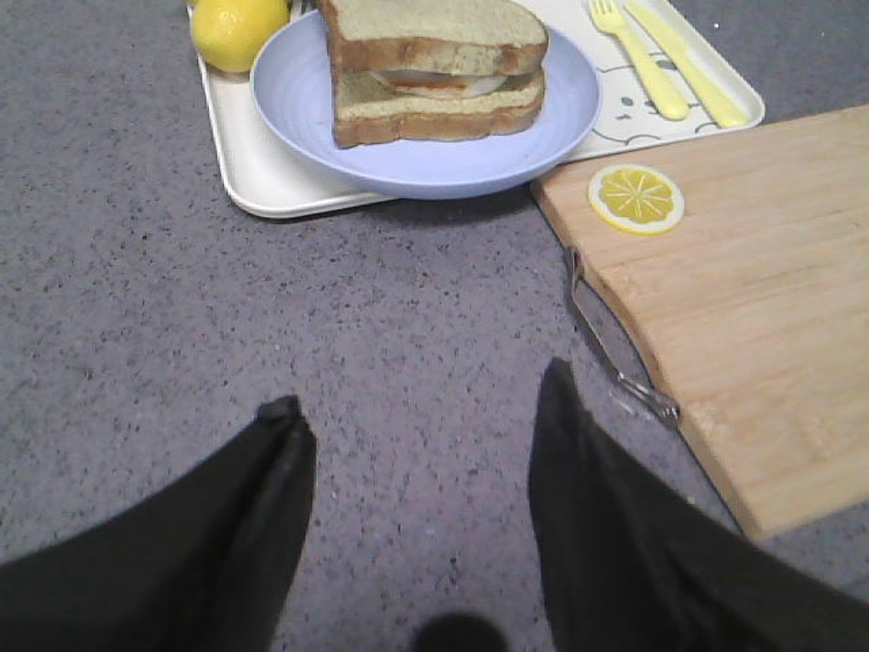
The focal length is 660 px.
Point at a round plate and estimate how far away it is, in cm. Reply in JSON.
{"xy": [291, 84], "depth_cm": 45.3}
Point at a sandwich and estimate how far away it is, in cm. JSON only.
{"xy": [424, 68], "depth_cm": 39.5}
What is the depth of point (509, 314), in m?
0.37
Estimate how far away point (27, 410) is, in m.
0.31
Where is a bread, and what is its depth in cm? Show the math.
Location: (451, 37)
Endpoints: (329, 38), (546, 38)
Size in the image = 546 - 329 = 217 px
Actual size ≈ 13.6 cm
Distance = focal length · actual size / size in the image = 660 · 13.6 / 217 = 41.4 cm
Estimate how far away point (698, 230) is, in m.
0.40
